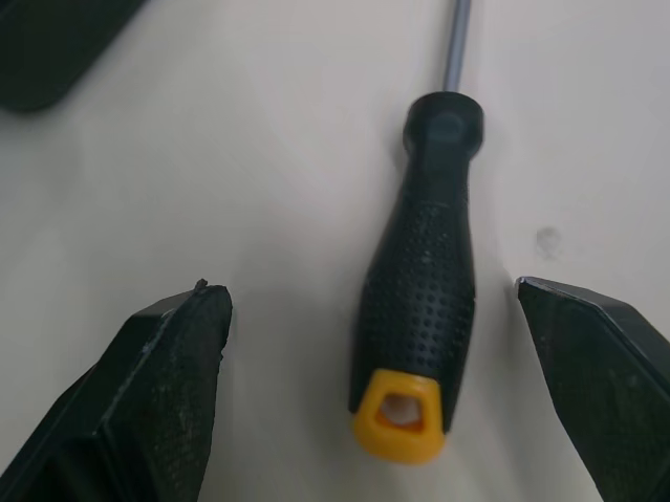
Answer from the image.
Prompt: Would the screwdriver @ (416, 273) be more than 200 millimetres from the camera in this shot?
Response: No.

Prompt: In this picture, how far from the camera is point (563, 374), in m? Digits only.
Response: 0.077

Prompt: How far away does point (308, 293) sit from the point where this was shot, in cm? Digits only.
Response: 10.2

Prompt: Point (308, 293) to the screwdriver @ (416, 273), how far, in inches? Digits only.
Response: 1.1

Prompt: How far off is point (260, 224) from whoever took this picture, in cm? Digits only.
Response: 10.8

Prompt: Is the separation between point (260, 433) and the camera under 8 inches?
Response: Yes.

